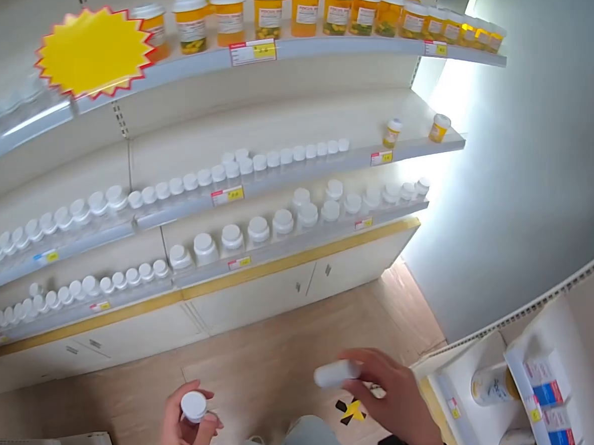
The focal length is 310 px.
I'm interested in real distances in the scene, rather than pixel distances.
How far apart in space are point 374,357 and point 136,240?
78.3 cm

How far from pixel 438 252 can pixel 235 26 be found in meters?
1.579

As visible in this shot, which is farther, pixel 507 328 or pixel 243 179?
pixel 507 328

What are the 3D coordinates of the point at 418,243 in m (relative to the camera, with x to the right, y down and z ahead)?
(0.654, 0.100, 1.570)

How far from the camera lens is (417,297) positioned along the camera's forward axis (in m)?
1.566

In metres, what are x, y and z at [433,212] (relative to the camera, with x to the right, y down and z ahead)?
(0.663, -0.060, 1.400)

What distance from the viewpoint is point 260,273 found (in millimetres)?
969

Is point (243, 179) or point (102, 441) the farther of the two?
point (102, 441)

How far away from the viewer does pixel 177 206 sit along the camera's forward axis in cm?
57.6

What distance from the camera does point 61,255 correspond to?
0.506 metres

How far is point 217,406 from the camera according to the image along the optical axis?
1.164 m

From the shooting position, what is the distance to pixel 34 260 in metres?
0.474

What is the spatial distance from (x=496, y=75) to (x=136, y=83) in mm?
1254

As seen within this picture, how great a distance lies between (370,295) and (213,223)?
0.960m

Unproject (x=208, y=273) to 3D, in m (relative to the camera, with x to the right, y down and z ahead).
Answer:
(-0.251, 0.142, 0.843)

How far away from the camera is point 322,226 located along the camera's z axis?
0.919 m

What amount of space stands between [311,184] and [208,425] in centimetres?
81.7

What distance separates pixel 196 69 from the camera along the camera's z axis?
362 mm

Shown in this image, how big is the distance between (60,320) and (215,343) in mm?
782

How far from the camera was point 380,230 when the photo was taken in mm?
1078
